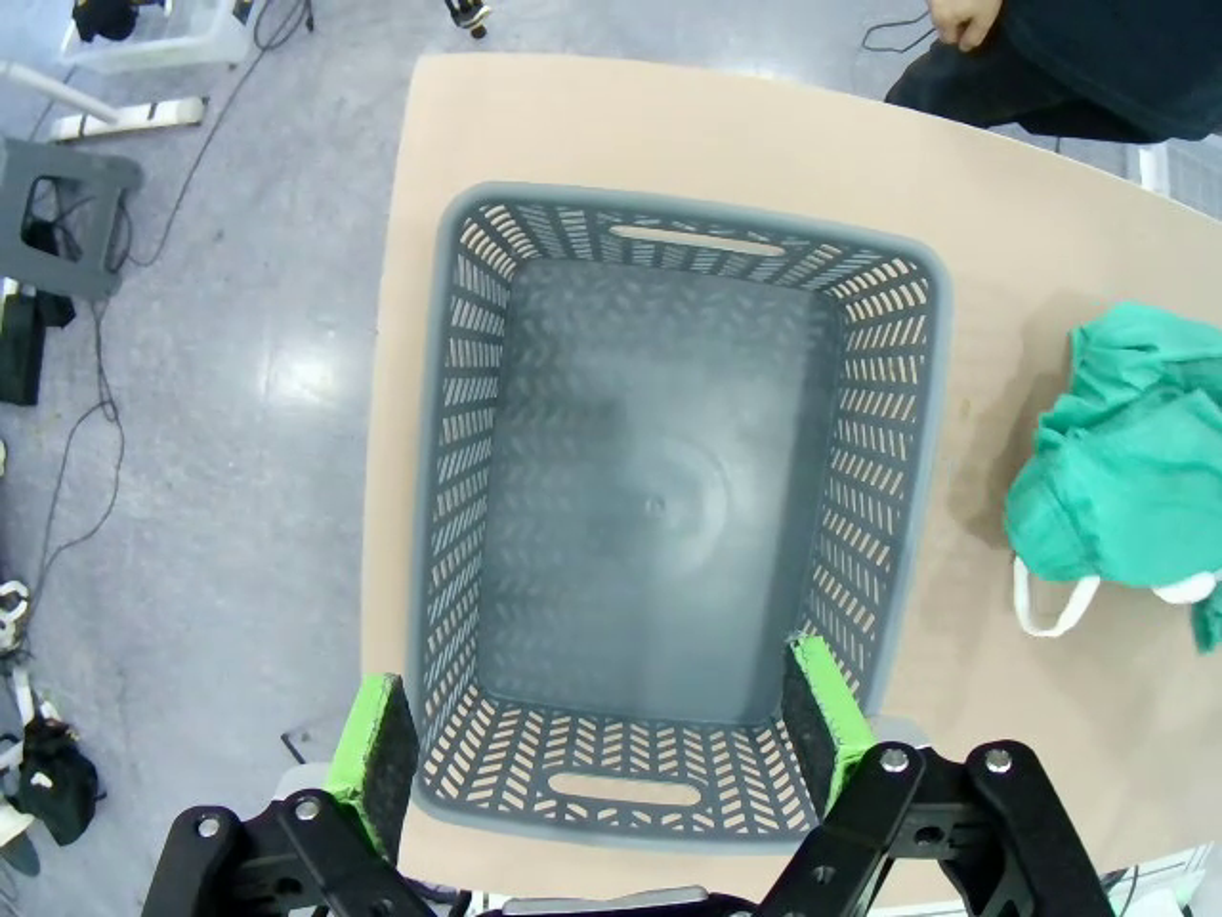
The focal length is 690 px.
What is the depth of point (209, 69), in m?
1.195
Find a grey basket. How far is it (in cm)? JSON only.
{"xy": [680, 392], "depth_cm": 40.1}
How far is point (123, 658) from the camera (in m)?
1.395
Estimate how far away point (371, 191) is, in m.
1.228
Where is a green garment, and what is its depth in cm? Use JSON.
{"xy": [1114, 501], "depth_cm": 31.1}
